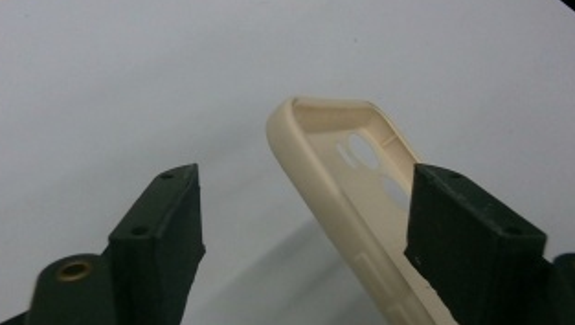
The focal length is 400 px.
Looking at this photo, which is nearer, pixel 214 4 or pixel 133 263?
pixel 133 263

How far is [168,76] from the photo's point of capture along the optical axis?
25.3cm

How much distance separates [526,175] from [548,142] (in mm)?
41

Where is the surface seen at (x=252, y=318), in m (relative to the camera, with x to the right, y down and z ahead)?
(-0.018, 0.078, 0.198)

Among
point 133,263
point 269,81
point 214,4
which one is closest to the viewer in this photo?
point 133,263

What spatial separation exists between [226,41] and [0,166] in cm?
15.7

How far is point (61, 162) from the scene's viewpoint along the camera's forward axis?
0.691 ft

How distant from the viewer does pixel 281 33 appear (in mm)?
292

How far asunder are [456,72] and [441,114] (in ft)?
0.15

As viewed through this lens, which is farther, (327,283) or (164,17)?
(164,17)

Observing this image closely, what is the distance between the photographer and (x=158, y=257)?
68 mm

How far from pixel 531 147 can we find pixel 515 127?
0.061 ft

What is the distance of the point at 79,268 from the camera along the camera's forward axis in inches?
2.56

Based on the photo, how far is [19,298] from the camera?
0.18m

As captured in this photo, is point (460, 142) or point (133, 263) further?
point (460, 142)

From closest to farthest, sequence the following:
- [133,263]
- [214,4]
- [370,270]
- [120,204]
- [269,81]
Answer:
[133,263] < [370,270] < [120,204] < [269,81] < [214,4]

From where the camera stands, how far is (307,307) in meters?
0.21

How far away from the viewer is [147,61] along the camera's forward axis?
25.4cm

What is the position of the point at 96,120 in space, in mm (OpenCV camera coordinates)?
(-111, -24, 227)

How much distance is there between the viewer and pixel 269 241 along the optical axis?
0.22m

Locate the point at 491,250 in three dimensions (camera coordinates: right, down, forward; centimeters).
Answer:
(3.7, 1.6, 7.3)

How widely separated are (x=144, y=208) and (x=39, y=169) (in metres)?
0.16

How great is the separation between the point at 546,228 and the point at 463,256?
0.753 feet
